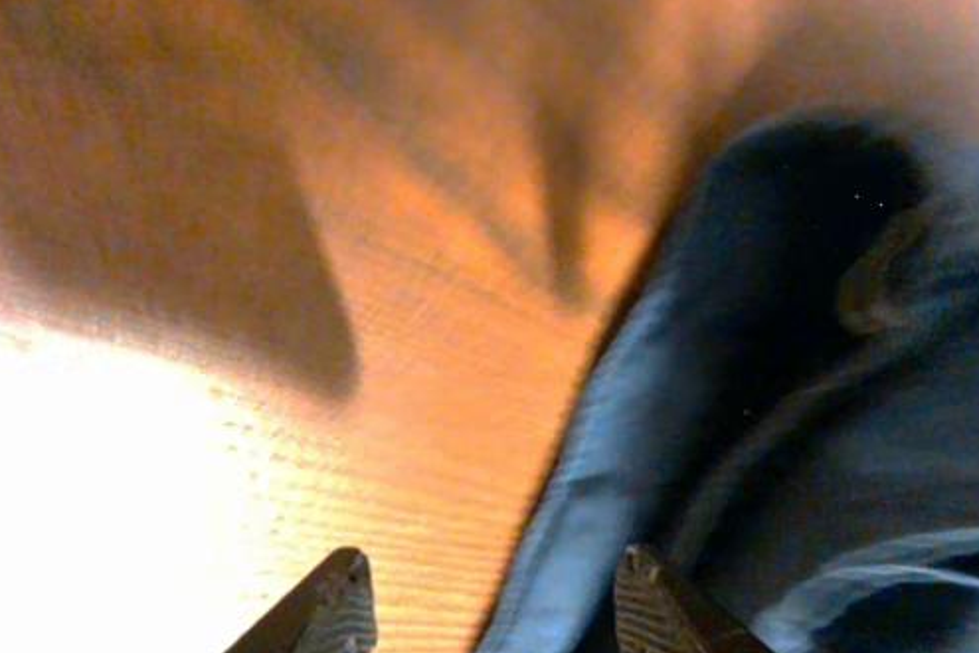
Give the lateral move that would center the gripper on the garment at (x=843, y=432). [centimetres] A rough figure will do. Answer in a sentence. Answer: Laterally, the garment at (x=843, y=432) lies away from the gripper tips by 7 cm right.
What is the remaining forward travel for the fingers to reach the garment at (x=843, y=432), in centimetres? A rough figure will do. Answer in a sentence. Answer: Looking down the gripper's axis, the fingertips are behind the garment at (x=843, y=432) by 4 cm.
